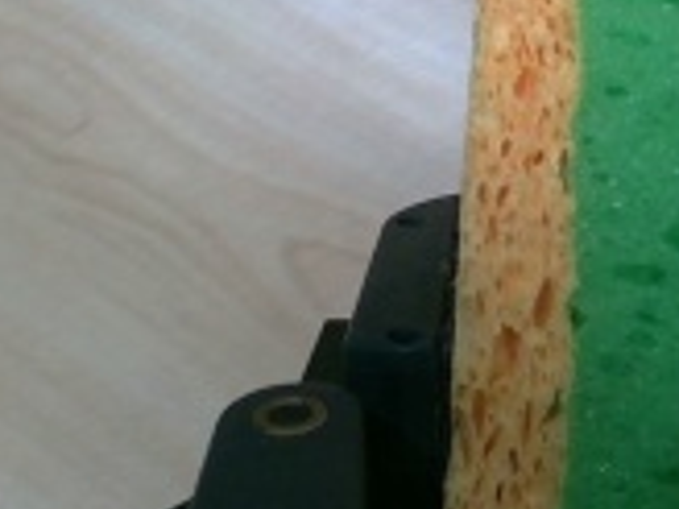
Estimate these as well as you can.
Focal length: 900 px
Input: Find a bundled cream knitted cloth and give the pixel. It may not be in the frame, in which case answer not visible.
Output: not visible
